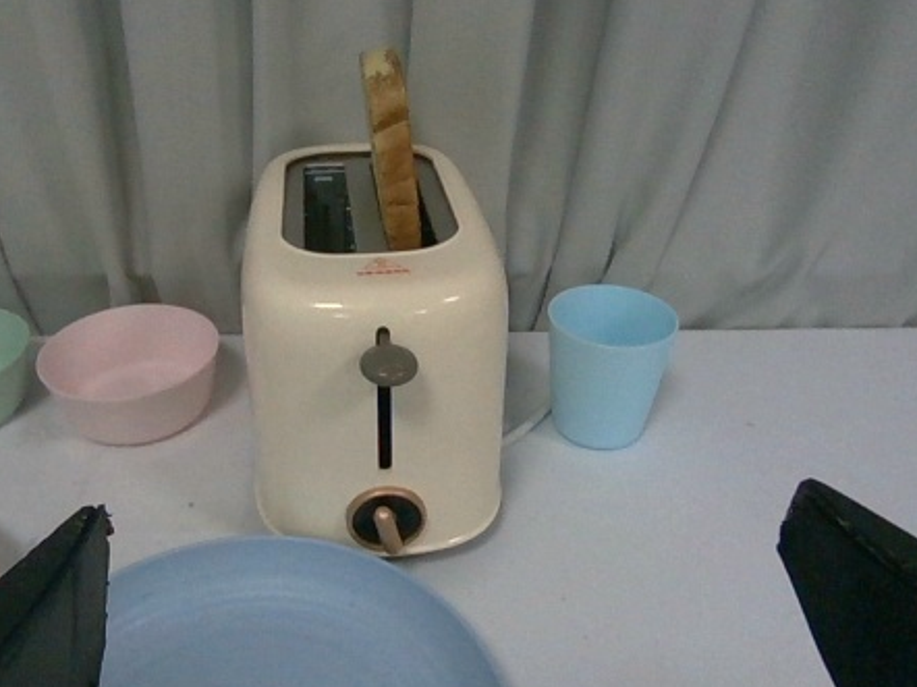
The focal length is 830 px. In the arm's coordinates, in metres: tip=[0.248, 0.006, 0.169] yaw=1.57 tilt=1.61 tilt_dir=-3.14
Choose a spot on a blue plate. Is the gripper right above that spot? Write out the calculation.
Blue plate: at (293, 677)
Going straight down, the gripper lands: below the picture
Error right in the picture ≈ -0.040 m
Error up in the picture ≈ 0.177 m
Picture right, in the arm's axes = (cos(yaw), sin(yaw)) = (cos(1.57), sin(1.57)) = (0.001, 1.000)
Picture up, in the arm's axes = (-sin(yaw), cos(yaw)) = (-1.000, 0.001)
Move = error right · picture right + error up · picture up = -0.040 · (0.001, 1.000) + 0.177 · (-1.000, 0.001) = (-0.177, -0.040) m
Goal = tip + move = (0.248, 0.006) + (-0.177, -0.040) = (0.071, -0.034) m
Length of the move = √((-0.177)² + (-0.040)²) = 0.181 m
Lined up (within 0.02 m)? 0.181 ≥ 0.02, so no
